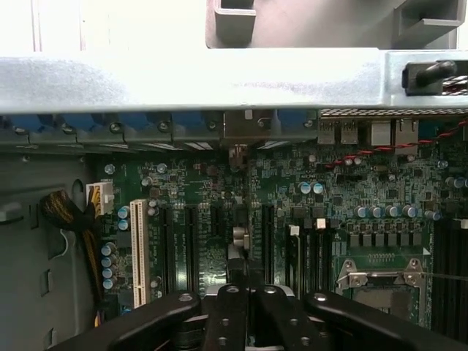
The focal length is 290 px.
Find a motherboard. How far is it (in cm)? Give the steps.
Position in the image: (345, 228)
Edges: (102, 243), (433, 231)
Size in the image = sqrt((433 - 102)^2 + (243 - 231)^2) = 331 px
True size: about 27.5 cm
Distance = focal length * true size / size in the image = 290 * 27.5 / 331 = 24.1 cm
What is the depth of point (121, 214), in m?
0.225
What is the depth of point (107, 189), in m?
0.219
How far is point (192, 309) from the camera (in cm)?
9.6
